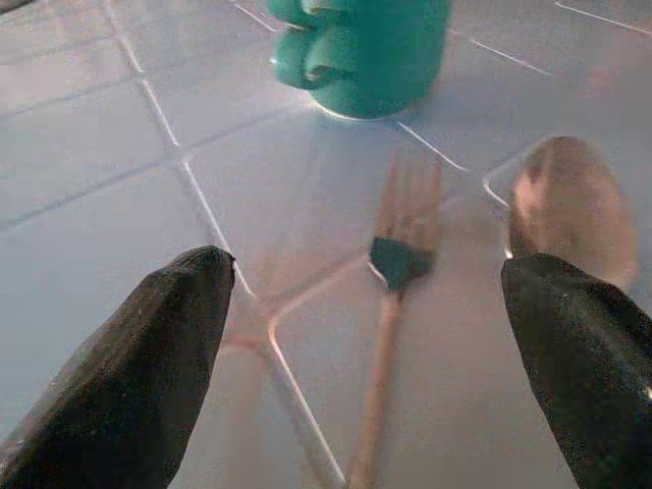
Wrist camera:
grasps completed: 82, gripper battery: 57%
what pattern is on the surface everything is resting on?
It has a grid of lines like square tiles.
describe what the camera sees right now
A fork, a spoon and a green mug sit on a pale tiled surface, with two dark gripper fingers reaching in from the sides.
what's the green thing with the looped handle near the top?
a green mug
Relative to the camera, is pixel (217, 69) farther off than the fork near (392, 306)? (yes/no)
yes
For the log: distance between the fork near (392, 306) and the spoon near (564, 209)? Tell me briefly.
About 64 millimetres apart.
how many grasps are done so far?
82 grasps have been completed.
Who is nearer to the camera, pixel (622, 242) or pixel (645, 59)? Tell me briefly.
pixel (622, 242)
